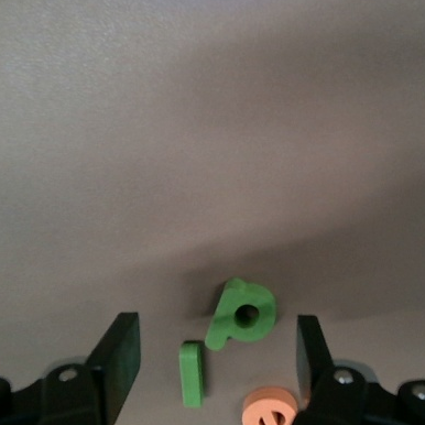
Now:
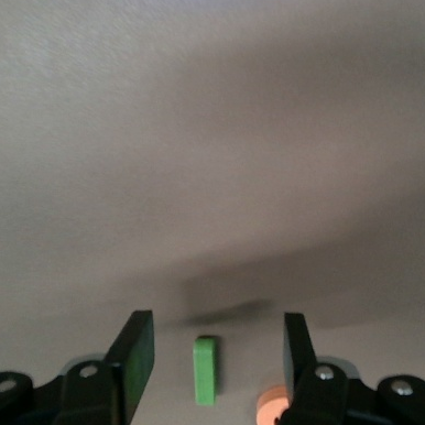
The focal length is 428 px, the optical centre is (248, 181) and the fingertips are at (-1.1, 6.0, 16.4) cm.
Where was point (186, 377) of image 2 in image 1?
[173, 378]
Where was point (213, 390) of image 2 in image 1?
[199, 392]
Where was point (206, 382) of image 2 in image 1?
[192, 384]
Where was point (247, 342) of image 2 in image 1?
[233, 344]
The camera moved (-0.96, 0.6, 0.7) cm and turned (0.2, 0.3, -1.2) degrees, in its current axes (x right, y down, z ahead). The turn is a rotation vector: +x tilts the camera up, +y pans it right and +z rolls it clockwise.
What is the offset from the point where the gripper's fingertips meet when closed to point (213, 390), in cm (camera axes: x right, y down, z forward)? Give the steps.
Match in image 1: (199, 392)
Lens distortion: small
Without the rotation = (199, 392) rotated by (-0.2, -0.3, 1.2) degrees = (192, 393)
Parallax in x = 192 - 213 = -21 px
Pixels from centre = 192 - 248 = -56 px
Depth = (focal length × move right - pixels from centre × move ahead) / parallax = (428 × (-0.96) - (-56) × 0.7) / (-21) = (-410.88 - (-39.2)) / (-21) = -371.68 / (-21) = 17.7 cm
Right of the camera = (x - centre x) × depth / focal length = (213 - 248) × 17.7 / 428 = -1.4 cm
Down from the camera = (y - centre y) × depth / focal length = (390 - 181) × 17.7 / 428 = 8.6 cm
Offset = (right, down, depth) - fingertips = (-1.4, 8.6, 17.7) - (-1.1, 6.0, 16.4) = (-0.3, 2.6, 1.3) cm
Between the fingers? no
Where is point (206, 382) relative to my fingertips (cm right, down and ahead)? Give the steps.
Match in image 1: (192, 384)
Lens distortion: small
Without the rotation = (192, 384) rotated by (-0.2, -0.3, 1.2) degrees = (185, 385)
Parallax in x = 185 - 206 = -21 px
Pixels from centre = 185 - 248 = -63 px
Depth = (focal length × move right - pixels from centre × move ahead) / parallax = (428 × (-0.96) - (-63) × 0.7) / (-21) = (-410.88 - (-44.1)) / (-21) = -366.78 / (-21) = 17.5 cm
Right of the camera = (x - centre x) × depth / focal length = (206 - 248) × 17.5 / 428 = -1.7 cm
Down from the camera = (y - centre y) × depth / focal length = (382 - 181) × 17.5 / 428 = 8.2 cm
Offset = (right, down, depth) - fingertips = (-1.7, 8.2, 17.5) - (-1.1, 6.0, 16.4) = (-0.6, 2.2, 1.1) cm
Between the fingers? no
